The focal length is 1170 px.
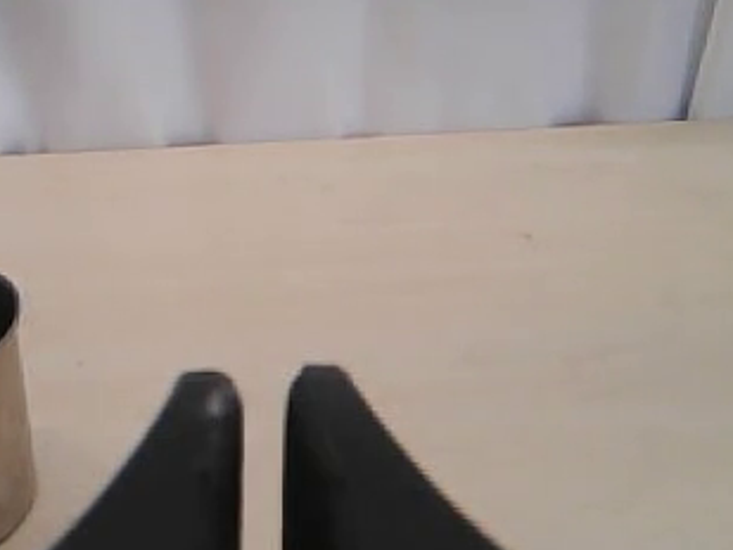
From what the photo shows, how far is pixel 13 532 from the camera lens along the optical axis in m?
0.417

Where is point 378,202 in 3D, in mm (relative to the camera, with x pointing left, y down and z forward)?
(-7, -41, 659)

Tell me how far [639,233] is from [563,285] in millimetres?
74

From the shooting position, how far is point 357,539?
8.4 cm

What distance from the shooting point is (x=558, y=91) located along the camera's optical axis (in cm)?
74.7

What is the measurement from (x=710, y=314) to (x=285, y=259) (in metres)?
0.202

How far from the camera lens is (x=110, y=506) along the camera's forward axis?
0.284 feet

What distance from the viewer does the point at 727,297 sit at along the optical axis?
1.923 feet

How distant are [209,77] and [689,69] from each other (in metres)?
0.300

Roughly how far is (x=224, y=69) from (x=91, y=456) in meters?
0.309

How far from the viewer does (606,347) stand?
542 mm

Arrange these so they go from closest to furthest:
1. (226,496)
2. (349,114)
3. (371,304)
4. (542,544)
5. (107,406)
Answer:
(226,496) < (542,544) < (107,406) < (371,304) < (349,114)

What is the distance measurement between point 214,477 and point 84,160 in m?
0.629

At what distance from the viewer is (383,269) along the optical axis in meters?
0.593

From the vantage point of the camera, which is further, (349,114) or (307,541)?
(349,114)

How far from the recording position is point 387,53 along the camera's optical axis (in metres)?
0.710

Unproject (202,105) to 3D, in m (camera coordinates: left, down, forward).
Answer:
(0.100, -0.104, 0.705)

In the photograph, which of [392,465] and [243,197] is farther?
[243,197]

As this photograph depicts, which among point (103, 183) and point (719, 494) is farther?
point (103, 183)

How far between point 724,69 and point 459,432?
0.384 m

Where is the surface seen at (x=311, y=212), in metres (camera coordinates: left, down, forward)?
(0.030, -0.035, 0.644)

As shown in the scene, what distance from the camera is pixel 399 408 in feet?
1.620

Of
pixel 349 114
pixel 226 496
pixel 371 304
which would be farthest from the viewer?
pixel 349 114
